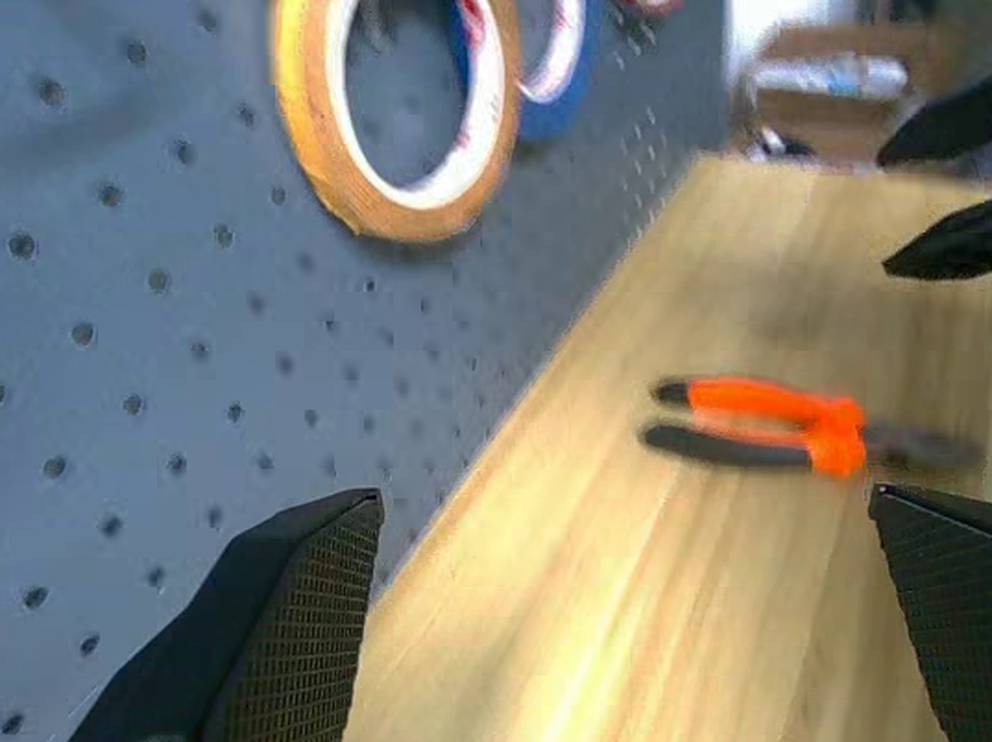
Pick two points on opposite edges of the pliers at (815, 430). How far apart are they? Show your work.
True span: about 13.2 cm
Endpoints: (699, 417), (976, 448)
Span in pixels = sqrt((976 - 699)^2 + (448 - 417)^2) = 279 px
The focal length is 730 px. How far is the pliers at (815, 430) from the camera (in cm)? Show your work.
Distance from the camera = focal length * true span / span in pixels = 730 * 13.2 / 279 = 34.5 cm
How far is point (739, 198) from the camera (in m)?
0.511
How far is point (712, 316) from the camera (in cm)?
42.6
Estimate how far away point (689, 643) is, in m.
0.292
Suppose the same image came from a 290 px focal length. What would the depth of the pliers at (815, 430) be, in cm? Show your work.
Distance from the camera = focal length * true span / span in pixels = 290 * 13.2 / 279 = 13.7 cm
